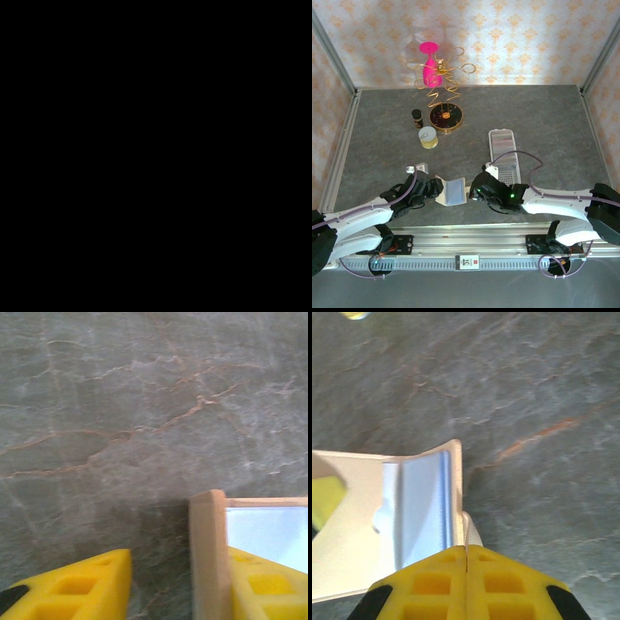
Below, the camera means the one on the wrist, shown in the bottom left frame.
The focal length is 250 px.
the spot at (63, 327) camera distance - 125 mm
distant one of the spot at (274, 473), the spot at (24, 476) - The spot at (274, 473)
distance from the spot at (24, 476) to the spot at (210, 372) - 126 mm
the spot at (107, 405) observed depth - 129 mm
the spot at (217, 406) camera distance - 162 mm
